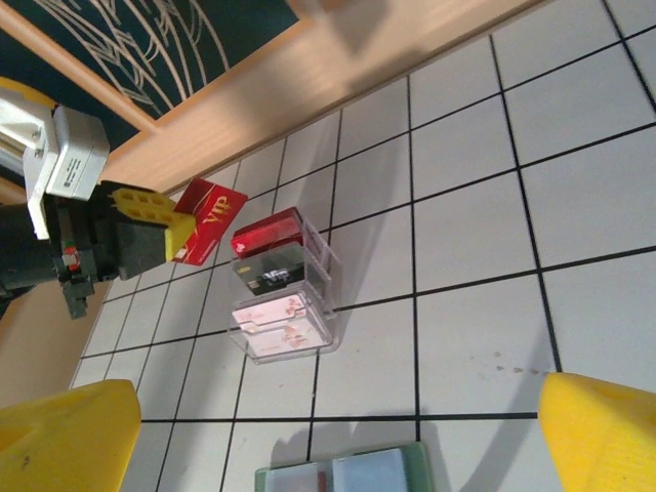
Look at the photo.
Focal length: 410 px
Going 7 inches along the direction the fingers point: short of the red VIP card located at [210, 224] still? yes
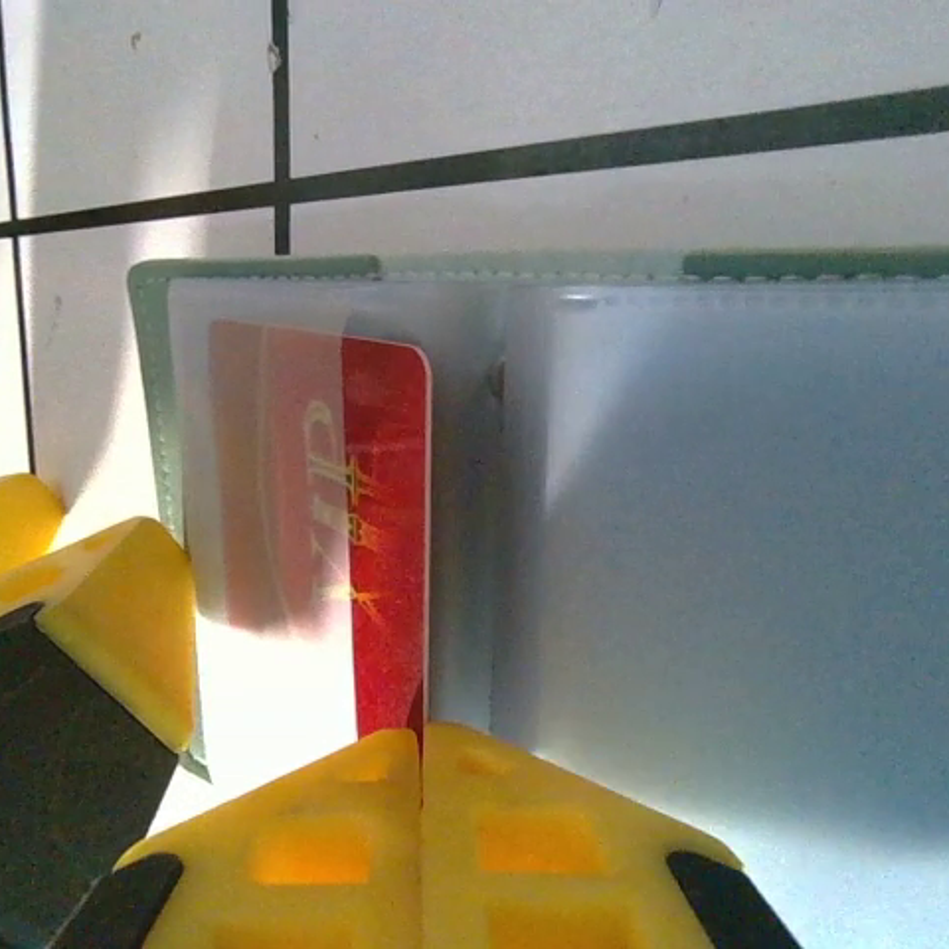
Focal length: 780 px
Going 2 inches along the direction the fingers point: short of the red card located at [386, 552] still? no
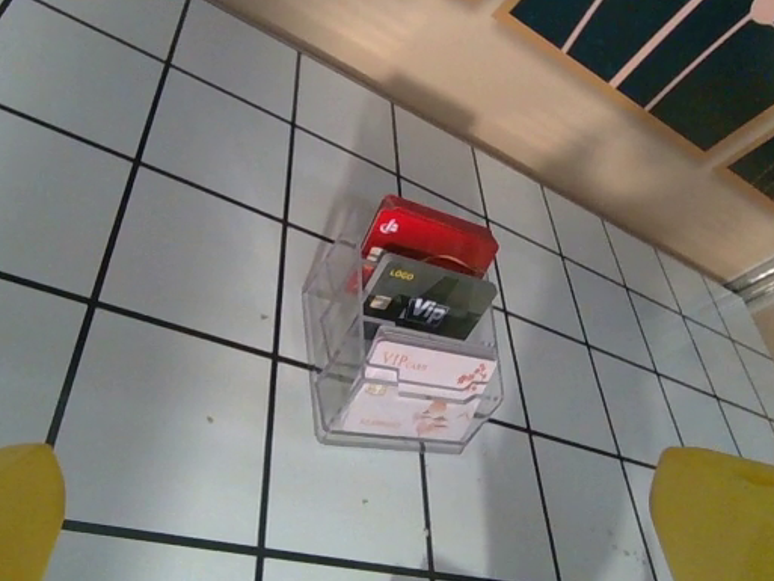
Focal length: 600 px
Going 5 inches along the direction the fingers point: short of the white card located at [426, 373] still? yes
